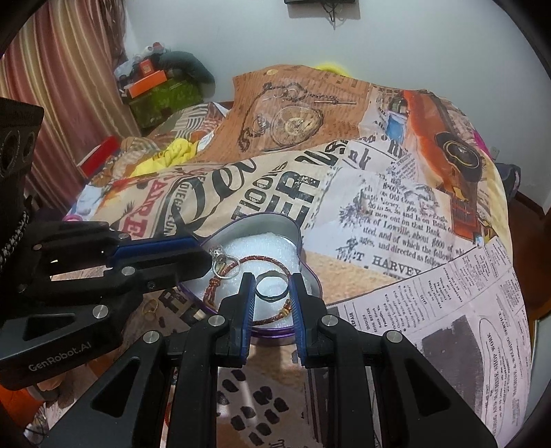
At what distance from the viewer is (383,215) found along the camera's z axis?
0.620 ft

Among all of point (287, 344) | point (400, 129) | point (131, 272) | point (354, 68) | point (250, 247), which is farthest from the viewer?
point (354, 68)

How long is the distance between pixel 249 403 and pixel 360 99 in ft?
1.952

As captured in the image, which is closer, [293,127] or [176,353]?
[176,353]

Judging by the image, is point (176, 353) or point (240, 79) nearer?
point (176, 353)

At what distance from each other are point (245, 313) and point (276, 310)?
5.4 centimetres

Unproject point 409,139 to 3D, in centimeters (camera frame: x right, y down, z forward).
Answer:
(31.9, -20.0, 37.2)

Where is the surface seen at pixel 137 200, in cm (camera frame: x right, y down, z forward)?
(-20.2, -4.2, 28.2)

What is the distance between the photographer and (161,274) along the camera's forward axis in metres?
0.091

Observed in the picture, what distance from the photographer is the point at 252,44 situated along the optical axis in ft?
3.303

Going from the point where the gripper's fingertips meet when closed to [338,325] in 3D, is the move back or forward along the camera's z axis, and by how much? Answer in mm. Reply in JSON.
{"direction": "back", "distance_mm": 56}

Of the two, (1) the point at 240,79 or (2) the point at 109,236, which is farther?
(1) the point at 240,79

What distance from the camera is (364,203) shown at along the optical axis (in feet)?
0.669

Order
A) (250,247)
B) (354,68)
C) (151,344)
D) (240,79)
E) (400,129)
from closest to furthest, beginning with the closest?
1. (151,344)
2. (250,247)
3. (400,129)
4. (240,79)
5. (354,68)

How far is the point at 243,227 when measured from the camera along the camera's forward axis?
179 millimetres

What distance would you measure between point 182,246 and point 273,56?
4.746 ft

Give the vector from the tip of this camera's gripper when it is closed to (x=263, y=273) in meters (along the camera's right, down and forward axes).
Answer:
(-0.005, -0.003, 0.025)

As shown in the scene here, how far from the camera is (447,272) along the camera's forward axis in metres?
0.140

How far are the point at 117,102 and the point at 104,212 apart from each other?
1.630m

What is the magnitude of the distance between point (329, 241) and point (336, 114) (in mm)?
350

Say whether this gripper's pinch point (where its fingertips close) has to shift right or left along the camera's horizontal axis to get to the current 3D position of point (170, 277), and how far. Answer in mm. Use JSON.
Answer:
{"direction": "left", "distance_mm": 49}

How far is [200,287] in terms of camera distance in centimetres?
14.0

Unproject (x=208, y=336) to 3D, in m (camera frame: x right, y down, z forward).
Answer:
(-0.022, 0.040, 0.069)

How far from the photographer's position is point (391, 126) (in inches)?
15.17

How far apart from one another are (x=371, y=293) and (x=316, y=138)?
333mm

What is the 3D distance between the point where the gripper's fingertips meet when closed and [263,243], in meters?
0.053

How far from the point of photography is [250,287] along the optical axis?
10.6 cm
